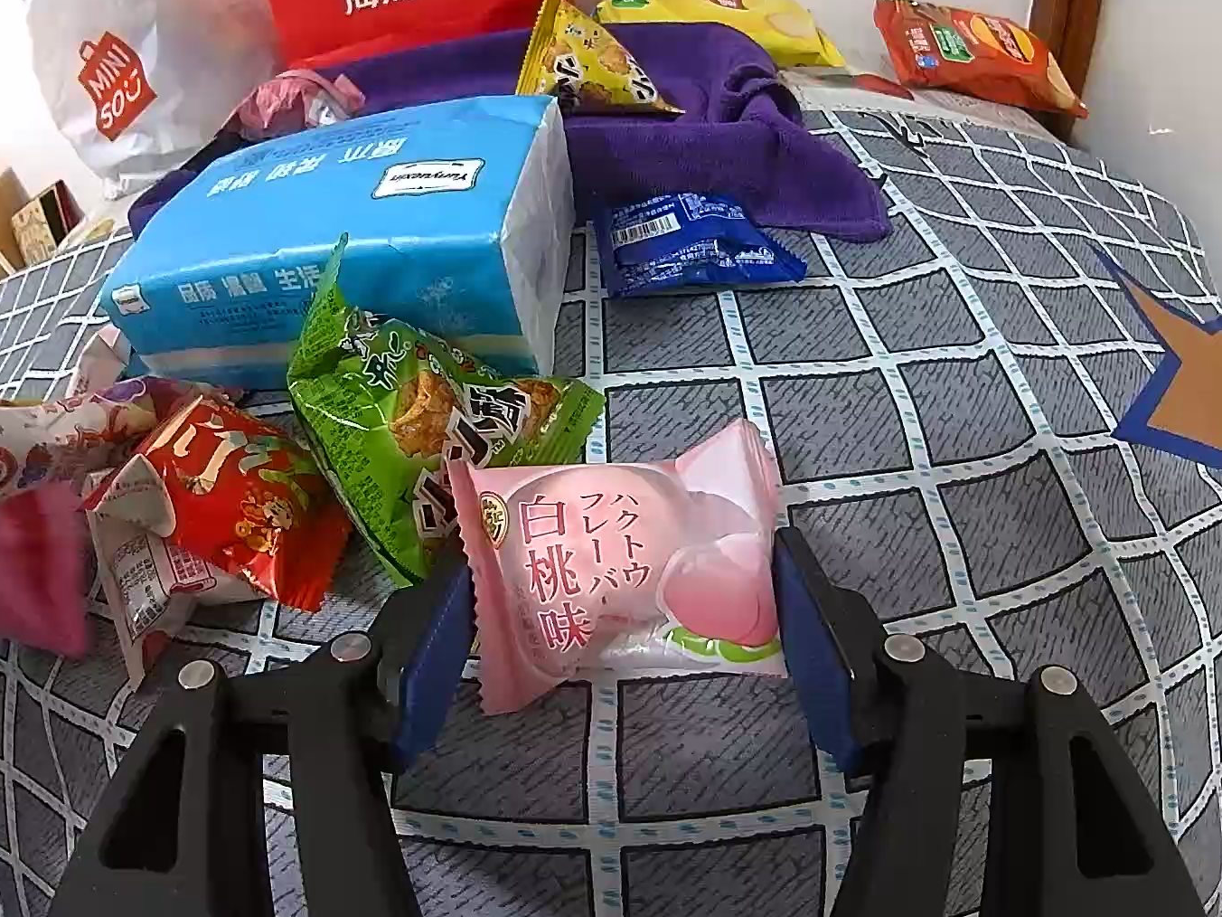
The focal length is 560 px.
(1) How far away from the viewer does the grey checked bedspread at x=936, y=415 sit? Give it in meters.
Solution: Roughly 0.140 m from the viewpoint.
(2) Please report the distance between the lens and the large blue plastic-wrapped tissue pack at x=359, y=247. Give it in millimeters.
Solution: About 115 mm.
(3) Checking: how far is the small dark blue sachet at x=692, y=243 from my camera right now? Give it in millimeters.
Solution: Maybe 169 mm.
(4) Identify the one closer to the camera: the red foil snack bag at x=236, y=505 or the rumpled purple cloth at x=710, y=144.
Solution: It's the red foil snack bag.
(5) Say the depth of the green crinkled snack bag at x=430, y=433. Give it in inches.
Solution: Approximately 4.3 in.
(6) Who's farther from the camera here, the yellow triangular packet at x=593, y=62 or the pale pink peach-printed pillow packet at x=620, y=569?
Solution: The farther one is the yellow triangular packet.
